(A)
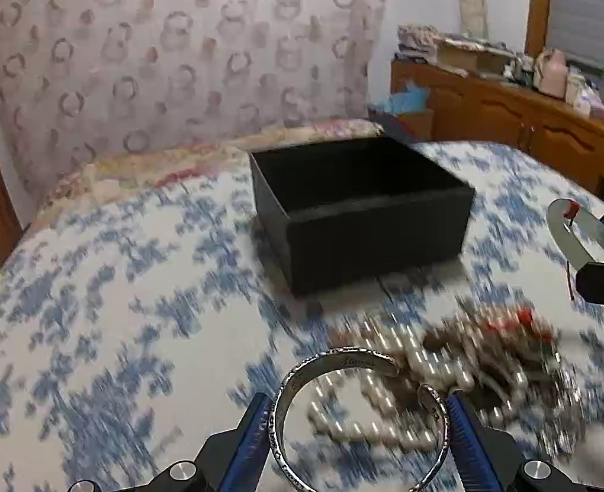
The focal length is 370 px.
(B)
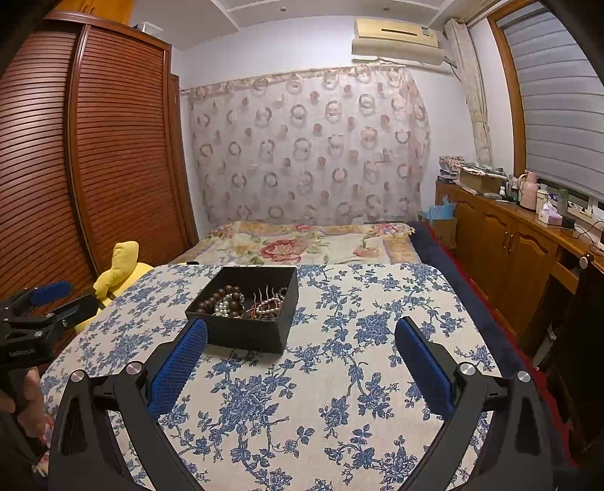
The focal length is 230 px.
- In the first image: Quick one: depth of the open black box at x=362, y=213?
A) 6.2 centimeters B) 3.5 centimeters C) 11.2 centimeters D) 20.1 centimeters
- D
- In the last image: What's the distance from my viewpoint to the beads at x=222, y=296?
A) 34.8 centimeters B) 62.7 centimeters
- A
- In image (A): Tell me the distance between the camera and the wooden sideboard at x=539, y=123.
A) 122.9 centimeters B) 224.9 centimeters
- A
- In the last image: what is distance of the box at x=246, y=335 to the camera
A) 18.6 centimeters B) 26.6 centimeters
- B
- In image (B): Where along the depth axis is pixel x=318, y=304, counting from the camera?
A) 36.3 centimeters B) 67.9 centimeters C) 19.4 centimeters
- A
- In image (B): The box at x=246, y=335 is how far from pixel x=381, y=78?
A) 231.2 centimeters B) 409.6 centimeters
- A
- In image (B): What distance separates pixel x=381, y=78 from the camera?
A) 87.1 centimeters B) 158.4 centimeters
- B
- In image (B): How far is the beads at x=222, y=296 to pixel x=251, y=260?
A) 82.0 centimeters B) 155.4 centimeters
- A
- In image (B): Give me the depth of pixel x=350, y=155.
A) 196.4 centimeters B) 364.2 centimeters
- A
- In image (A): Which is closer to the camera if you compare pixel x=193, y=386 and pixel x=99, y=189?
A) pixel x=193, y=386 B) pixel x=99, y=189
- A
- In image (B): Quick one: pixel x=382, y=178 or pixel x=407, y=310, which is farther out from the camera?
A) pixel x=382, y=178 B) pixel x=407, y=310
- A
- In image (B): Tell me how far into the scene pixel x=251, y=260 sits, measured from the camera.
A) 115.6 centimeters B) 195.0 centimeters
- A
